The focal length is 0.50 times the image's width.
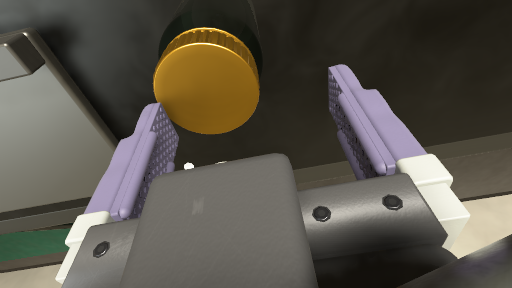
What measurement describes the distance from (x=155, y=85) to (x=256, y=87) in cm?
5.5

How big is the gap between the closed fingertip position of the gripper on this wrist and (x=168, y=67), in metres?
0.048

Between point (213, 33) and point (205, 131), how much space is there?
0.058 m

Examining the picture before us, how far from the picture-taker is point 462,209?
0.072m

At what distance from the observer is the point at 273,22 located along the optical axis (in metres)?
0.261

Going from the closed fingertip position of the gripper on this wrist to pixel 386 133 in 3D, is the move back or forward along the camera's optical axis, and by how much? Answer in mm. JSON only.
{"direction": "back", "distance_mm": 60}

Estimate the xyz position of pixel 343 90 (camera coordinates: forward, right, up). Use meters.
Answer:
(0.124, 0.041, 0.025)

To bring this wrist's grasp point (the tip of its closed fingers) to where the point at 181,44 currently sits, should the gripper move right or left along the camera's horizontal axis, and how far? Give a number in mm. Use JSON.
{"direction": "left", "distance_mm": 32}

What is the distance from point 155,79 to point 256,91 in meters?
0.055

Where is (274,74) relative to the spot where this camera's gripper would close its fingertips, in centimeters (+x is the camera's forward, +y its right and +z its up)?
(14.2, 2.6, 5.6)

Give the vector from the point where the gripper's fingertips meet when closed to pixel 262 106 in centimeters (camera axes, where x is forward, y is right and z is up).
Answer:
(17.0, 1.3, 2.3)

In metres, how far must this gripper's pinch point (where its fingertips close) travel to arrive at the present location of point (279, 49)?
0.148

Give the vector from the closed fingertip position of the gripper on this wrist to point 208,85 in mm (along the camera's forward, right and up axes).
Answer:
(-10, -21, 9)

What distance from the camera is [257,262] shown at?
40 mm

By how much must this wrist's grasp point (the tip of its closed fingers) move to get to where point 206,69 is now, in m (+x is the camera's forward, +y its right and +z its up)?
(-0.017, -0.021, 0.016)

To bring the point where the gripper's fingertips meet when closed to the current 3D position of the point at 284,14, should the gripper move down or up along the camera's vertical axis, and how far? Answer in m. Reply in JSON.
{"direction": "up", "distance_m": 0.103}

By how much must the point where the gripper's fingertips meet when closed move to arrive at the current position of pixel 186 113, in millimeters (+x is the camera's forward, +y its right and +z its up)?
(1, -36, -5)

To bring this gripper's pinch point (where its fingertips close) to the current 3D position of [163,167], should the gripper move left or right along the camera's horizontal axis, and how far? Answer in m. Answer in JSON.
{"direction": "left", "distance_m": 0.044}

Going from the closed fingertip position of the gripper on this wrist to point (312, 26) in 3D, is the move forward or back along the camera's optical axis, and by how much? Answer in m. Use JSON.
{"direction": "forward", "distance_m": 0.109}

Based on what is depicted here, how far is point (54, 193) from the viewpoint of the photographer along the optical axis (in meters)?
0.385
